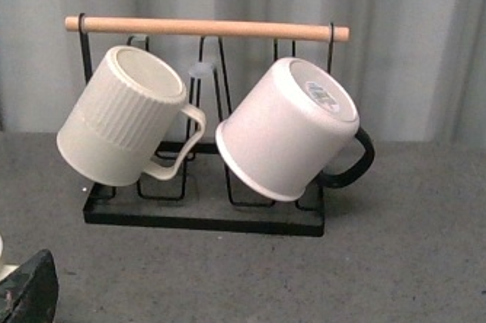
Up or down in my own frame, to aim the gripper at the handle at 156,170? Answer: For pointing at the handle at 156,170, the required vertical shift in gripper coordinates is down.
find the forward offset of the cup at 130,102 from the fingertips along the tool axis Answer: Only counting the approach direction, the cup at 130,102 is forward of the fingertip plane by 13 inches.
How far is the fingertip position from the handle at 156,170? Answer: The Euclidean distance from the gripper fingertips to the handle at 156,170 is 17 inches.
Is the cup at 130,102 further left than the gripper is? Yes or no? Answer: yes
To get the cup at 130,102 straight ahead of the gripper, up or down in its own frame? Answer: For pointing at the cup at 130,102, the required vertical shift in the gripper's frame is down.
